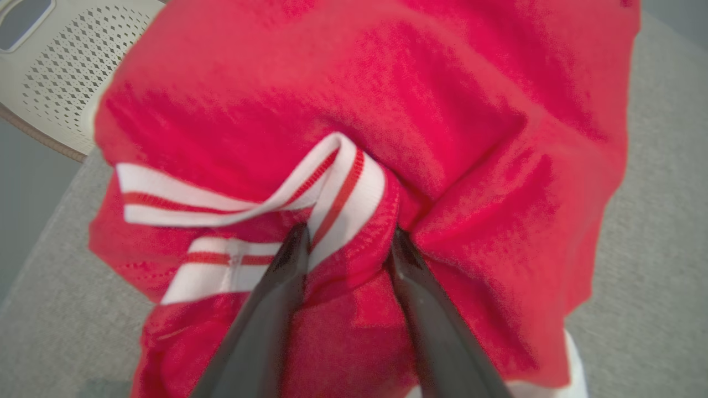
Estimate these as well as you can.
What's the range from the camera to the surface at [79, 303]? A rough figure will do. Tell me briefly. The estimated depth of the surface at [79, 303] from the camera is 0.10 metres.
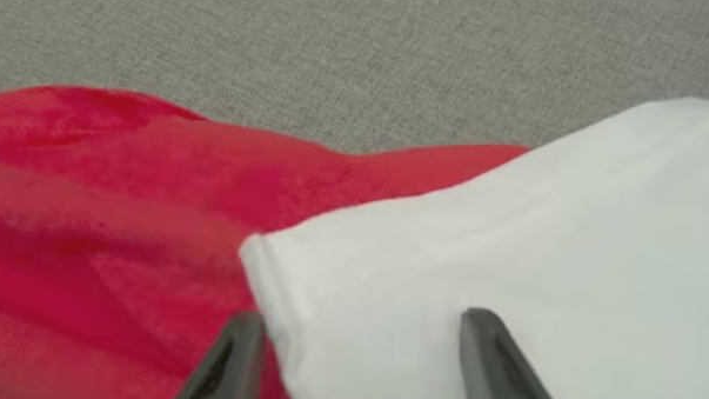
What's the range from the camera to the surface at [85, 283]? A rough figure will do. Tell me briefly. The estimated depth of the surface at [85, 283] from the camera is 0.12 metres.
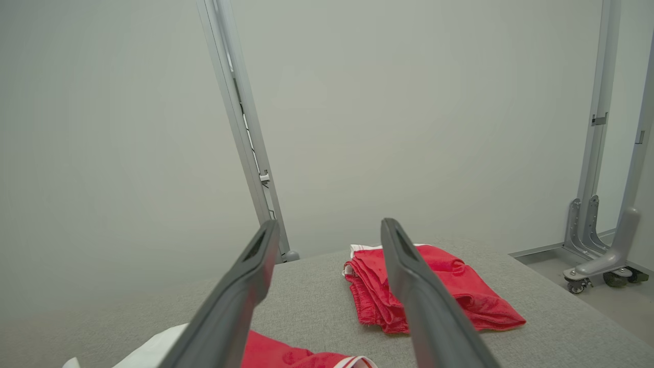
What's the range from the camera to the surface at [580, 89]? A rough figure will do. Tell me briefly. The estimated depth of the surface at [580, 89] from the camera is 0.69 metres.
